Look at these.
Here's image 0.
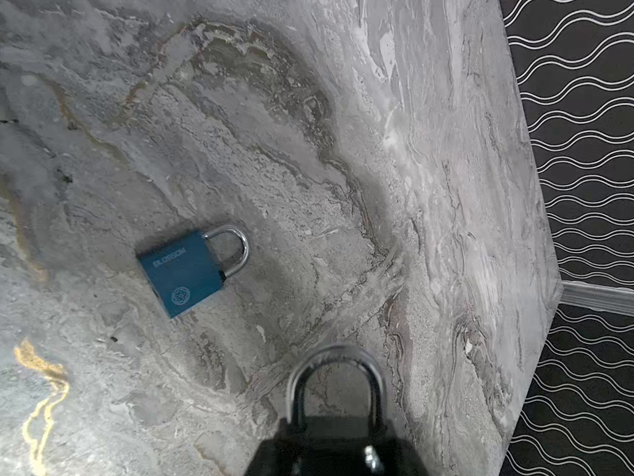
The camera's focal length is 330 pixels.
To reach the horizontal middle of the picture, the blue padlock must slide right.
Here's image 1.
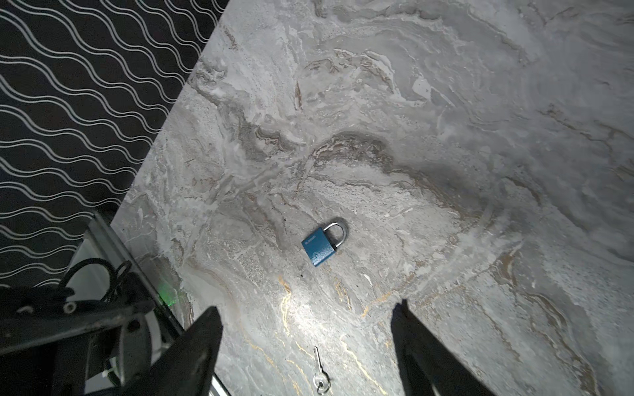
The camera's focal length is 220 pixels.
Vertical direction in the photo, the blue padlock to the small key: down.
